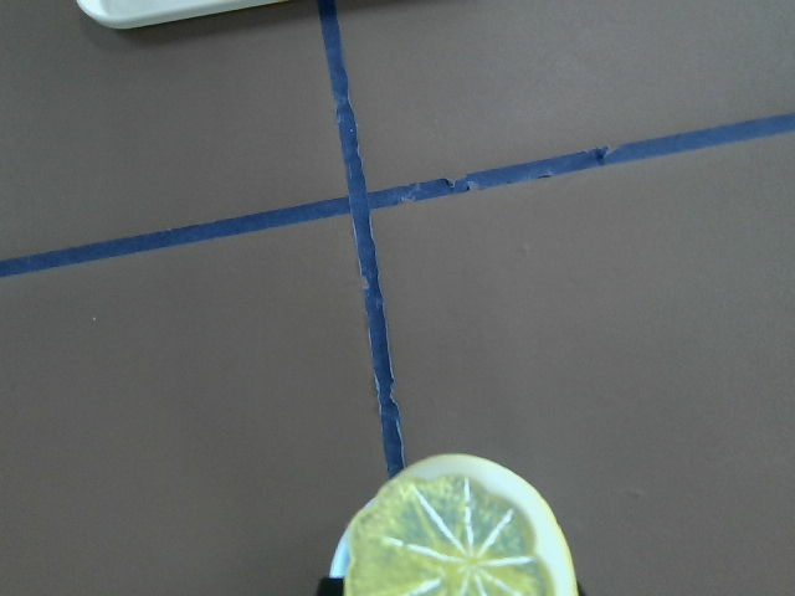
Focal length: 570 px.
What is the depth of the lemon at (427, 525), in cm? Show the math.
Physical size: about 5.3 cm
Edge pixels: (350, 525), (557, 525)
Size in the image = 557 - 350 = 207 px
Depth = focal length * physical size / size in the image = 570 * 5.3 / 207 = 14.6 cm
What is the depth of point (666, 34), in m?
0.307
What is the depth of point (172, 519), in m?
0.284
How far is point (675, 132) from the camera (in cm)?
29.5
